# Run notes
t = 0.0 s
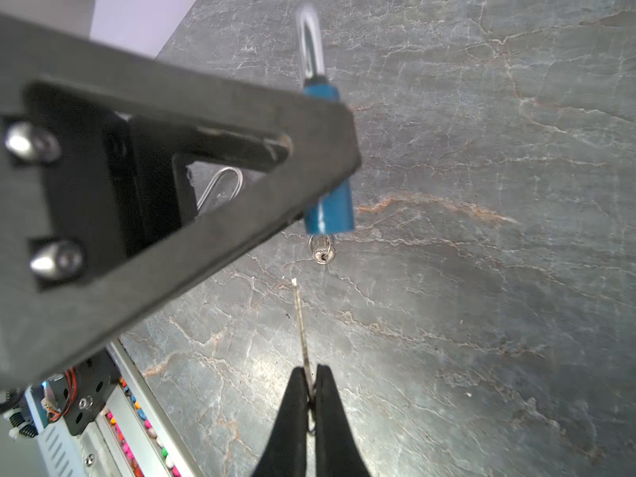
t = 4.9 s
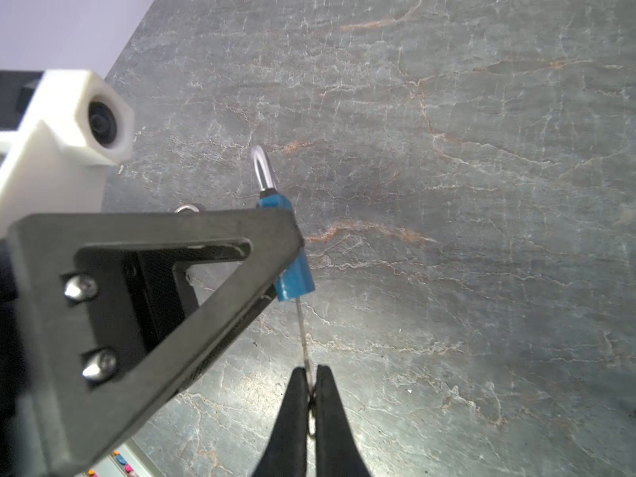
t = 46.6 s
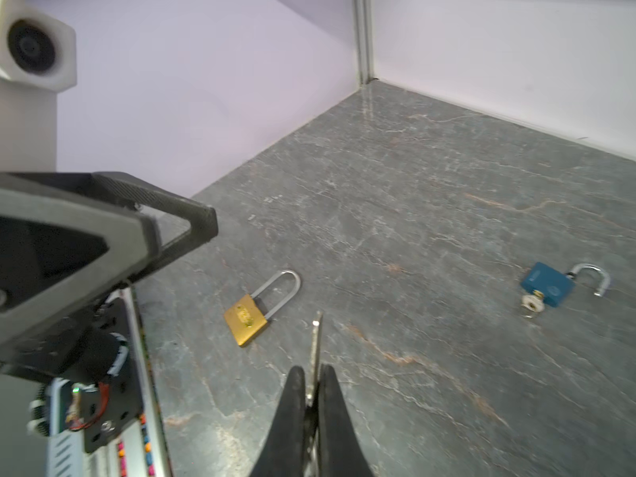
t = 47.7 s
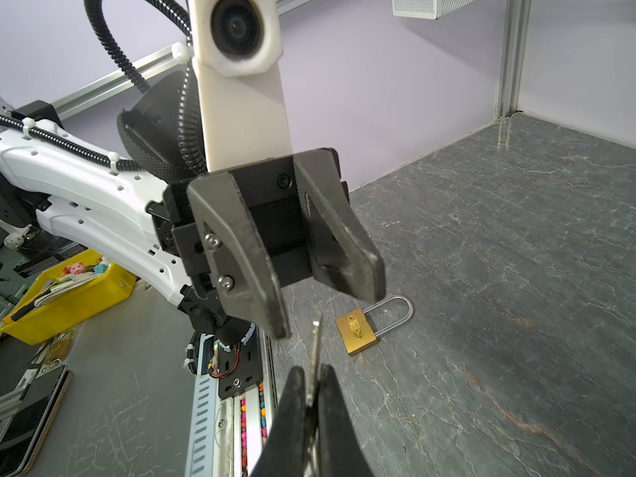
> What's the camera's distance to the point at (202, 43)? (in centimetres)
Approx. 10.7 centimeters
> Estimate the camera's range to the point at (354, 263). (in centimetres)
Approx. 10.2 centimeters
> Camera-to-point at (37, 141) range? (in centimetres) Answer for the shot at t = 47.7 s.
Approx. 26.8 centimeters
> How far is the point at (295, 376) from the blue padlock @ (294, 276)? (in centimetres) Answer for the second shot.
Approx. 2.9 centimeters
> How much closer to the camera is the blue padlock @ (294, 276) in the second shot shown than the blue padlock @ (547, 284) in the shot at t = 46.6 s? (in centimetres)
22.3 centimeters
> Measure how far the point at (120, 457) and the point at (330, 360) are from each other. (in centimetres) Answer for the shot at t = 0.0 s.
Approx. 23.4 centimeters
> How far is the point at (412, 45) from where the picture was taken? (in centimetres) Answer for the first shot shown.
Approx. 28.3 centimeters
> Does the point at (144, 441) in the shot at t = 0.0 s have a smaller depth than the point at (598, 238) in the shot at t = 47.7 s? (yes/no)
Yes
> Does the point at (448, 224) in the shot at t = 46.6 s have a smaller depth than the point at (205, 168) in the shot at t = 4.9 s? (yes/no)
No
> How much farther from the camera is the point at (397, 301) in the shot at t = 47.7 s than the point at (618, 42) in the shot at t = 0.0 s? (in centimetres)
21.3 centimeters
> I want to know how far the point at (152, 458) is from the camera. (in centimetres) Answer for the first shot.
Approx. 25.3 centimeters
